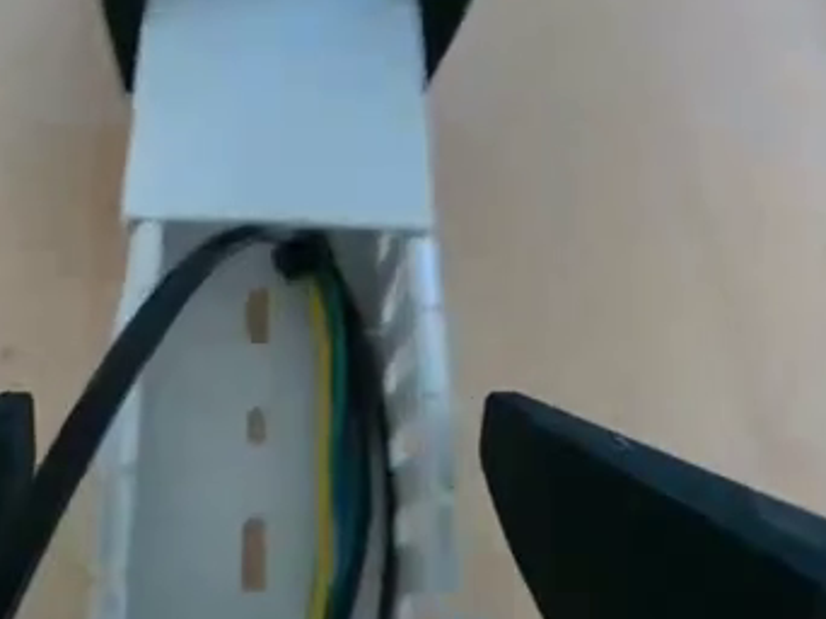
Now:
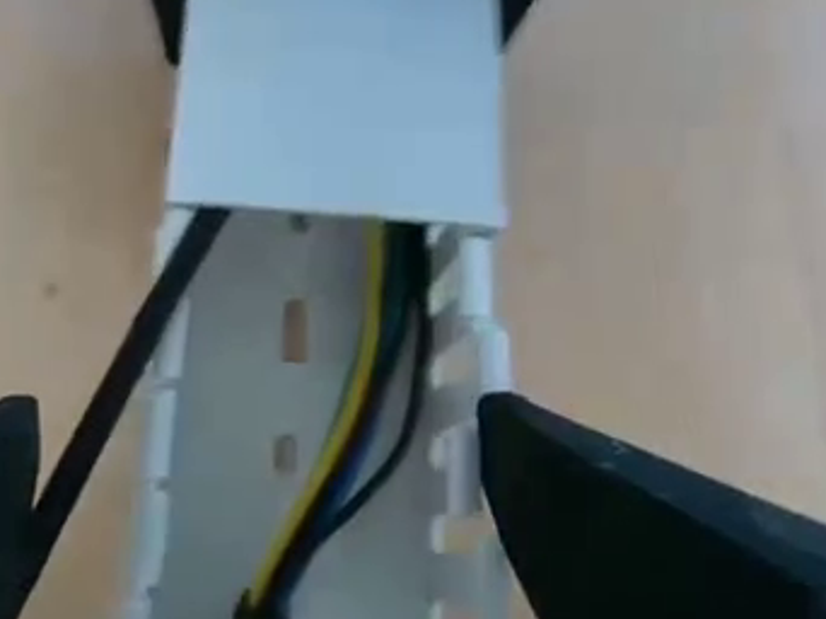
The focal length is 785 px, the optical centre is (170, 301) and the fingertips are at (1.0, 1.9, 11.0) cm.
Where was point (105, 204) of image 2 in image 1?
[59, 269]
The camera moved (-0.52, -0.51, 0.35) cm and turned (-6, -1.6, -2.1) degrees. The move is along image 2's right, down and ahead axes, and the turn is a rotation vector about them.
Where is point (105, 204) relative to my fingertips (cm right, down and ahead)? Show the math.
Same point in image 1: (59, 269)
Lens distortion: small
Corrected for the turn = (59, 269) rotated by (6, 1.6, 2.1) degrees = (83, 183)
Shift in x = 83 − 105 = -22 px
Pixels from centre = 83 − 170 = -87 px
Depth = (focal length × move right − pixels from centre × move ahead) ÷ shift = (785 × (-0.52) − (-87) × 0.35) ÷ (-22) = (-408.2 − (-30.45)) ÷ (-22) = -377.75 ÷ (-22) = 17.2 cm
Right of the camera = (x − centre x) × depth ÷ focal length = (105 − 170) × 17.2 ÷ 785 = -1.4 cm
Down from the camera = (y − centre y) × depth ÷ focal length = (204 − 301) × 17.2 ÷ 785 = -2.1 cm
Offset = (right, down, depth) − fingertips = (-1.4, -2.1, 17.2) − (1.0, 1.9, 11.0) = (-2.4, -4.0, 6.2) cm
Is that point where the fingertips would close? no
